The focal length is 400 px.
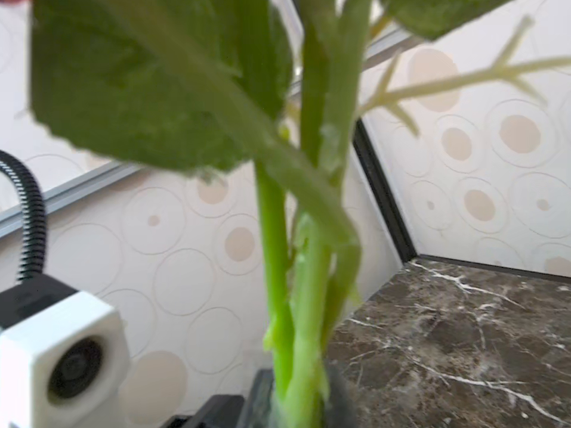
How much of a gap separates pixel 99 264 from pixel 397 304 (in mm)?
511

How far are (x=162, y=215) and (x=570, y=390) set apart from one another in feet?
1.963

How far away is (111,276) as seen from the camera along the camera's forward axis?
658mm

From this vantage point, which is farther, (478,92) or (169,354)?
(169,354)

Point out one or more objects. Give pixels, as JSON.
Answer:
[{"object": "bouquet", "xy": [313, 251]}]

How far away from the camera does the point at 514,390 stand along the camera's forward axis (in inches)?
19.11

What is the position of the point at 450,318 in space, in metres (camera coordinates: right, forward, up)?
(0.260, 0.645, -0.149)

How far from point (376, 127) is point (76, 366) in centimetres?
75.2

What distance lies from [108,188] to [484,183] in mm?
622

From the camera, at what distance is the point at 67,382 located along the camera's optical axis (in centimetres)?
14.3

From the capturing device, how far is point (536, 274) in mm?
650

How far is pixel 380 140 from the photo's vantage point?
822 millimetres

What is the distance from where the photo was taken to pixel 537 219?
0.624 metres

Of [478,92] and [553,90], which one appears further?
[478,92]

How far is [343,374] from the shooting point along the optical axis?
657 mm

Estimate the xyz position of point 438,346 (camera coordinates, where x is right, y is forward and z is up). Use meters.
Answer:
(0.226, 0.606, -0.177)

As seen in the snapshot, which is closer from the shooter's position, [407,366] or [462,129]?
[407,366]

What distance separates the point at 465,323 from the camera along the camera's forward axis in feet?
2.028
